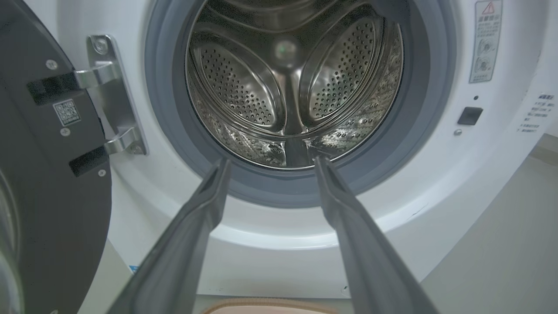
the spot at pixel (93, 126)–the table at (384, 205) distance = not in view
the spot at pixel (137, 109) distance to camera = 0.25 m
